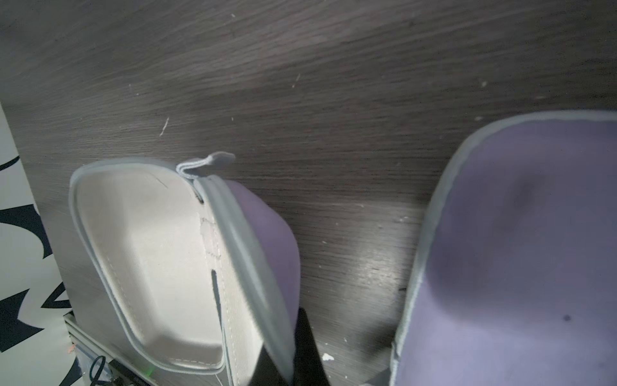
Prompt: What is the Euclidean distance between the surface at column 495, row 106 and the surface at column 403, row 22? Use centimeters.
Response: 5.7 centimeters

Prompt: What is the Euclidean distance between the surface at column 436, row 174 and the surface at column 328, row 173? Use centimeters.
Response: 6.0 centimeters

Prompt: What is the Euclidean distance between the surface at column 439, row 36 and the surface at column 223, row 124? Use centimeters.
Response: 14.4 centimeters

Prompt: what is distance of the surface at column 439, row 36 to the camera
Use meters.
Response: 0.102 meters

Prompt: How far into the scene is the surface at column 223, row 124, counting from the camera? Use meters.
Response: 0.171 meters

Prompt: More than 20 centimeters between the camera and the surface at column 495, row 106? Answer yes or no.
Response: No

